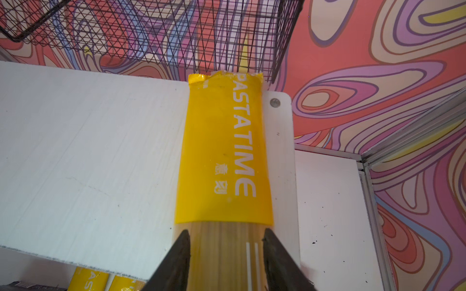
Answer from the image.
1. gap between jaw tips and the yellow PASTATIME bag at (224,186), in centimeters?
3.5 cm
